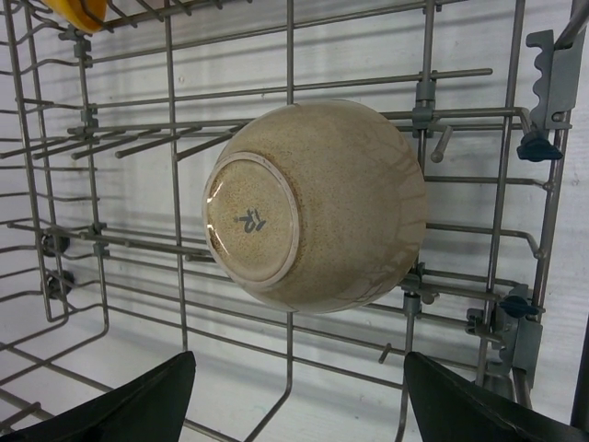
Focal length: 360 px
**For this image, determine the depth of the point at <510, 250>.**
About 19.9cm.

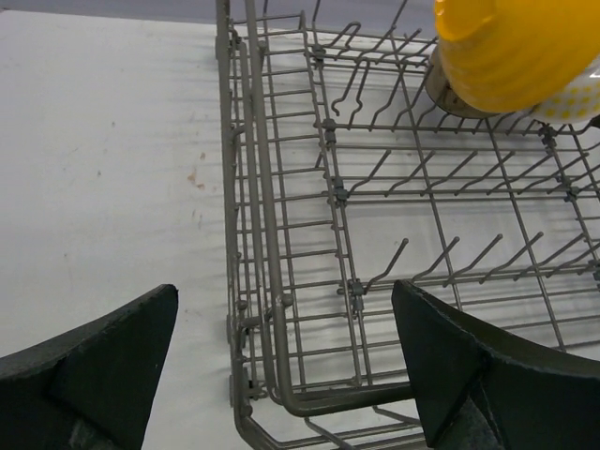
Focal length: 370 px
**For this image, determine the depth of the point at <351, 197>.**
About 41.1cm.

